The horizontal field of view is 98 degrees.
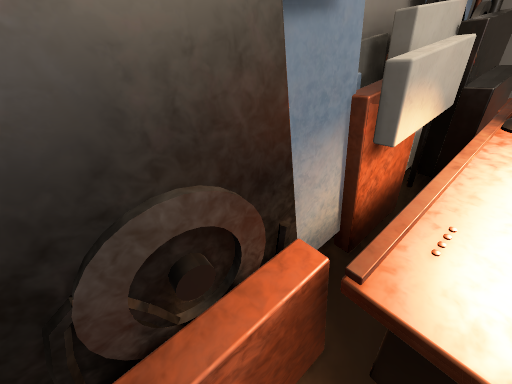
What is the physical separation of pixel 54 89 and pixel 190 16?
1.054 feet

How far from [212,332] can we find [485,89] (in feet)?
8.329

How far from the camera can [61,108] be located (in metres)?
0.430

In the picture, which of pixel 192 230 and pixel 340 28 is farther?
pixel 340 28

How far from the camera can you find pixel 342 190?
157.2cm

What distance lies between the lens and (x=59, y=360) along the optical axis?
1.869ft

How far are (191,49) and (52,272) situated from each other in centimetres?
62.5

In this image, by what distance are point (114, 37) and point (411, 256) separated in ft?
3.330

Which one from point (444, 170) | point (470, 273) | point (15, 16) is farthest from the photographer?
point (444, 170)

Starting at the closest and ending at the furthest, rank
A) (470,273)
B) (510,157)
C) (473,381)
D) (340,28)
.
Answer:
(473,381), (470,273), (340,28), (510,157)

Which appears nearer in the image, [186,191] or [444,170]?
[186,191]

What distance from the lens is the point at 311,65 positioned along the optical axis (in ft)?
3.138

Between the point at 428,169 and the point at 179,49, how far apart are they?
291.4cm

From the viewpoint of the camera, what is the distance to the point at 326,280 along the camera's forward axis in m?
0.910

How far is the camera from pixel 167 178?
2.010ft

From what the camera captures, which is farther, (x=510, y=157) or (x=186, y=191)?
(x=510, y=157)

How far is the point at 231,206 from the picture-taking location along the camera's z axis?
738 millimetres

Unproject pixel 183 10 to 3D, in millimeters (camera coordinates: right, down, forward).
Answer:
(-161, -403, 492)

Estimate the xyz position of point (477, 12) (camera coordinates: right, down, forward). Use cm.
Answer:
(201.2, -163.0, 201.1)

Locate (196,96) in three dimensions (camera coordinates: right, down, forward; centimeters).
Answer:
(-15.6, -25.0, 57.9)

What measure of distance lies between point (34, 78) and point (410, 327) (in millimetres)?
998

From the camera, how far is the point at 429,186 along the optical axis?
973 mm

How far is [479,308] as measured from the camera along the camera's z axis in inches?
23.51
